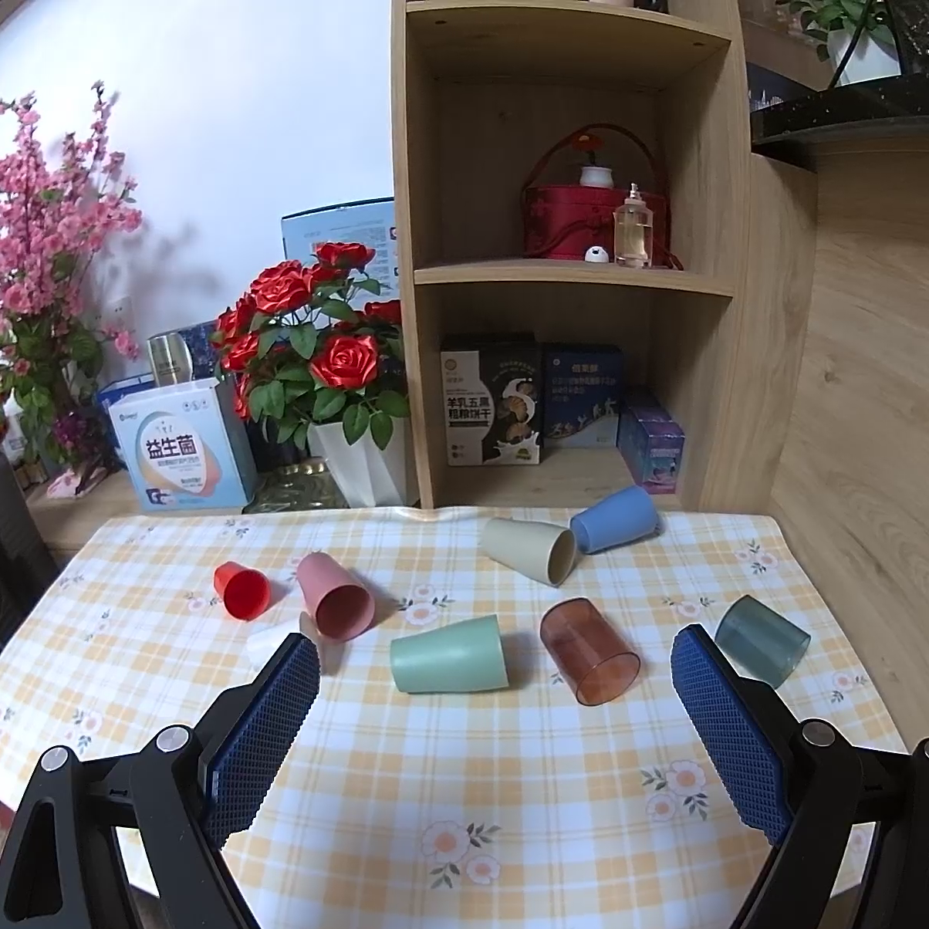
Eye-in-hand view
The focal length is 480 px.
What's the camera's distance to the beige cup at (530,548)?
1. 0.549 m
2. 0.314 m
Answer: 1.
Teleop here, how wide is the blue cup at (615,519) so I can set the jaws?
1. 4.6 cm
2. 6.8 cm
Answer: 2.
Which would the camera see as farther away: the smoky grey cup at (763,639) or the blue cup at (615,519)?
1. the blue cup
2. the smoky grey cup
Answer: 1.
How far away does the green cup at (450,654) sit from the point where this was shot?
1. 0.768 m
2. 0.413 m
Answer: 2.
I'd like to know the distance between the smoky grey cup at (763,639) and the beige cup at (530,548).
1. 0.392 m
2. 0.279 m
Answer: 2.
